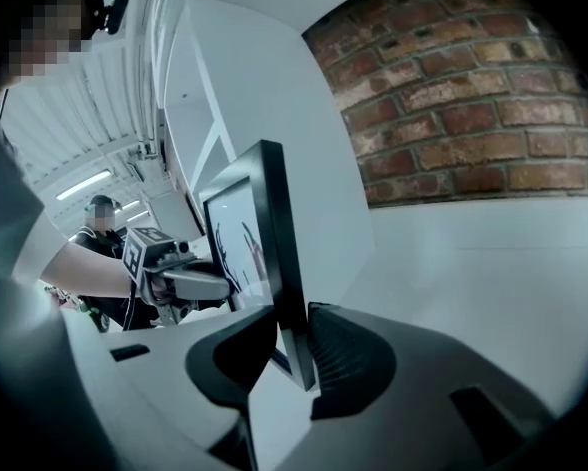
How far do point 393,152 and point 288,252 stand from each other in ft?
1.104

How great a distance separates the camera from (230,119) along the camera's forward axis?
0.099 m

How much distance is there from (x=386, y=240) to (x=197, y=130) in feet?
1.674

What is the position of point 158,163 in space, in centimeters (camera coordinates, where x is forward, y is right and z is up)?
(227.9, -280.6, 147.0)

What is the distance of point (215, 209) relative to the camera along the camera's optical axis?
14.7cm

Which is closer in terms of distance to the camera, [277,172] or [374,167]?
[277,172]

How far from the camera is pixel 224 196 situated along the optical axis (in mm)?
132

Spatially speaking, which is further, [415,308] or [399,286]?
[399,286]

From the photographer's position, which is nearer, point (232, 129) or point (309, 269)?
point (232, 129)

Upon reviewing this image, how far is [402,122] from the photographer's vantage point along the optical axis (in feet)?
0.725

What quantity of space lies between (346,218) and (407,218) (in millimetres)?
131

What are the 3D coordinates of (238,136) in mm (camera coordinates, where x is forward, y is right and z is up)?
(105, -45, 81)

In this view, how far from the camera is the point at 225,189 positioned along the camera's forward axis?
128mm

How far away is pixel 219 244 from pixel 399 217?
0.297m

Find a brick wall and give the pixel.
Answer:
[471, 108]

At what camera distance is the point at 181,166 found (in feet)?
0.913

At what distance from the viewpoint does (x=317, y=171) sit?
0.173 meters

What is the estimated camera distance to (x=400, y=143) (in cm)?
24.6
